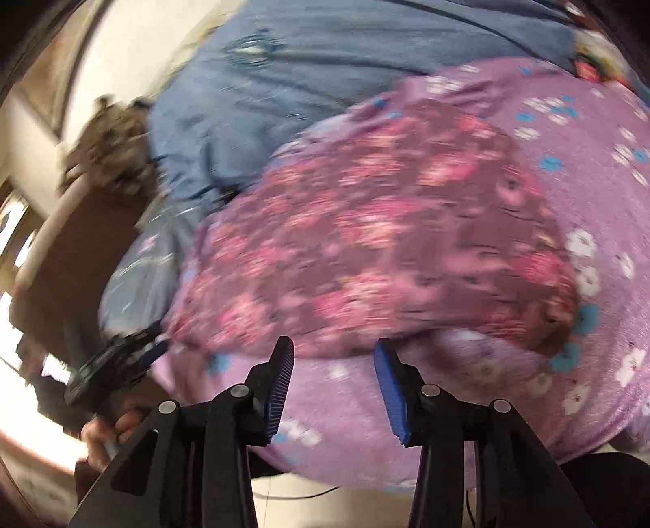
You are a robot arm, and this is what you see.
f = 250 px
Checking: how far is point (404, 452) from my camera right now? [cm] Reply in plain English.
The depth of point (404, 452) is 14.9 cm.

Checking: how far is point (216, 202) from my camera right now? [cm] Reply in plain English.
The depth of point (216, 202) is 63.5 cm.

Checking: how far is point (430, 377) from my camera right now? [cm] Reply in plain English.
The depth of point (430, 377) is 14.9 cm.

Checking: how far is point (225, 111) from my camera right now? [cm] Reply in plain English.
The depth of point (225, 111) is 47.2 cm.

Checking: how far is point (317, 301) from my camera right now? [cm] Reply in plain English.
The depth of point (317, 301) is 20.4 cm.

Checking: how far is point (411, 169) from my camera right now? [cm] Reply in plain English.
The depth of point (411, 169) is 20.6 cm.

